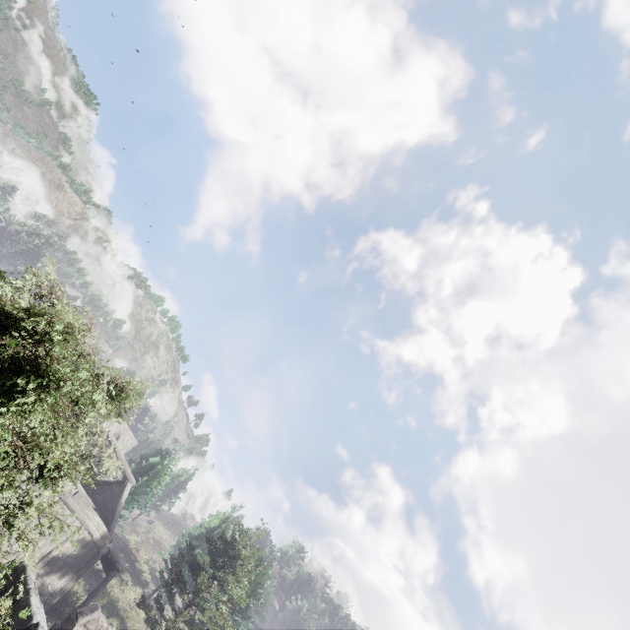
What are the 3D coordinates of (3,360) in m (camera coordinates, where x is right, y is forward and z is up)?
(-4.65, 4.70, -0.68)

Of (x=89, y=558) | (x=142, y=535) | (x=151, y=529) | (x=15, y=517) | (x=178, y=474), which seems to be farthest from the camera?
(x=151, y=529)

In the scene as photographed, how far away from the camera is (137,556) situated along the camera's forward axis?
41219 mm

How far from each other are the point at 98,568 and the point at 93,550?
13105 millimetres

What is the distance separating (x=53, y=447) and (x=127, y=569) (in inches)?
1705

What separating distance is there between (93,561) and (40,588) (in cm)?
248

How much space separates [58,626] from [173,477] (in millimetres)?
54715

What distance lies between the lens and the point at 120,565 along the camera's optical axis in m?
20.9

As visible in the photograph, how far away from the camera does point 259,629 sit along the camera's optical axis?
40312mm

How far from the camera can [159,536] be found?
2457 inches

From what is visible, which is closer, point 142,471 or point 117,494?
point 117,494

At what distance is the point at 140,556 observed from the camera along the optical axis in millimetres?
42469

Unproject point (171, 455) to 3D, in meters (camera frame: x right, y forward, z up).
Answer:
(-18.97, 41.72, -18.58)

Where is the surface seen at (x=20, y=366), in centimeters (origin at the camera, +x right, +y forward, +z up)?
(-433, 462, -76)

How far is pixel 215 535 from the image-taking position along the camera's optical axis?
3603cm

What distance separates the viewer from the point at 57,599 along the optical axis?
18422mm

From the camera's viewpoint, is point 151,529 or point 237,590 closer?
point 237,590

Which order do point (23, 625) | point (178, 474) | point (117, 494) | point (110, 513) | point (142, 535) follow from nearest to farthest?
1. point (23, 625)
2. point (110, 513)
3. point (117, 494)
4. point (142, 535)
5. point (178, 474)

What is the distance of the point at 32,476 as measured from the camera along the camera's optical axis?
19.1ft

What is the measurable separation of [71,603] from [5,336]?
2718cm

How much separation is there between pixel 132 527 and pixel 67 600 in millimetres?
35228

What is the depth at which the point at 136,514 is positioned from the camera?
61781 millimetres
